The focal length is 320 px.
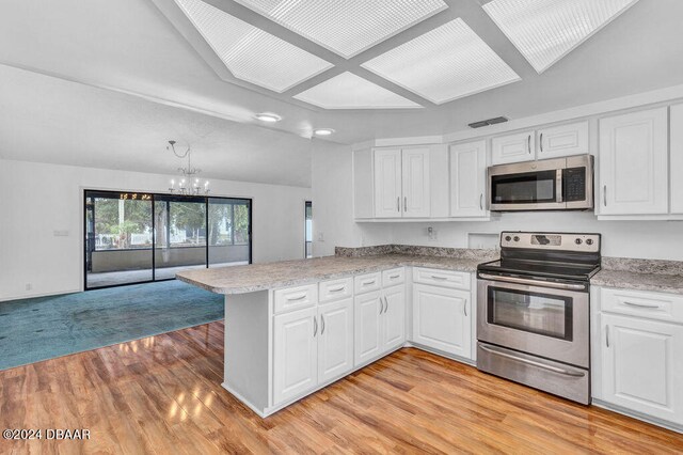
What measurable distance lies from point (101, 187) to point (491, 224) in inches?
277

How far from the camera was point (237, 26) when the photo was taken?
1.53 meters

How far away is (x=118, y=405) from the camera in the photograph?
240cm

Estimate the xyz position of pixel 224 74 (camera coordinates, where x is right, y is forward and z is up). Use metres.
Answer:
(-0.71, 1.95, 0.92)

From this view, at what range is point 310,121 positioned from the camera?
9.75 feet

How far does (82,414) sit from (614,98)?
4.57 meters

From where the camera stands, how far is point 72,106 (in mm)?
4285

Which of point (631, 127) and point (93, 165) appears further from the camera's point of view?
point (93, 165)

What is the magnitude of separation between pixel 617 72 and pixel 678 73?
410 mm

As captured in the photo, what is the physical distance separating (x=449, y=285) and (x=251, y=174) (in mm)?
6109

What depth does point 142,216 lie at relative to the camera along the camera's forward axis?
7.14 meters

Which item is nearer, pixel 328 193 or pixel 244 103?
pixel 244 103

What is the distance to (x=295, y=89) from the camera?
223 centimetres

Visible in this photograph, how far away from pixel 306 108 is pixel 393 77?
2.68 ft

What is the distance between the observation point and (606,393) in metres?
2.31

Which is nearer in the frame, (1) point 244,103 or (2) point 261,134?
(1) point 244,103

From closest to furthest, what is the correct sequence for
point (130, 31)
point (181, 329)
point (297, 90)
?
point (130, 31) < point (297, 90) < point (181, 329)

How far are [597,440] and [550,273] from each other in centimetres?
109

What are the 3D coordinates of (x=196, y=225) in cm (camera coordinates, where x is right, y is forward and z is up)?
(-359, 804, 4)

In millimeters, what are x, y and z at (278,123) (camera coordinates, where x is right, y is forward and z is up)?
(-589, 3000, 965)

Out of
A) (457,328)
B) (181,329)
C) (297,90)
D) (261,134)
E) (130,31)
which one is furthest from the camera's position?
(261,134)

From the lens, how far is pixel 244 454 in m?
1.89

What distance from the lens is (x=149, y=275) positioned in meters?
7.36
